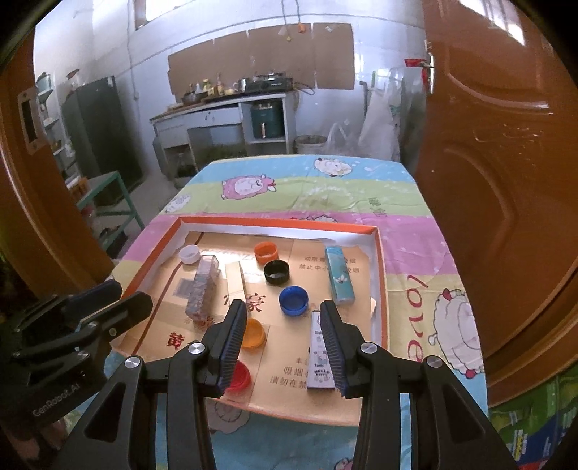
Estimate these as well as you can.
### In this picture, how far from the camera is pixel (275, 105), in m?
It's about 1.398 m away.

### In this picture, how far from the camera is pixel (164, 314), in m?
It's about 0.234 m away.

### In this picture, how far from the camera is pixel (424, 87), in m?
It's about 0.594 m away.

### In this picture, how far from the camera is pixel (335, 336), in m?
It's about 0.088 m away.

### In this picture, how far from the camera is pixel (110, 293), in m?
It's about 0.138 m away.

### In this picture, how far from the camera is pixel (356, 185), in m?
It's about 0.416 m away.

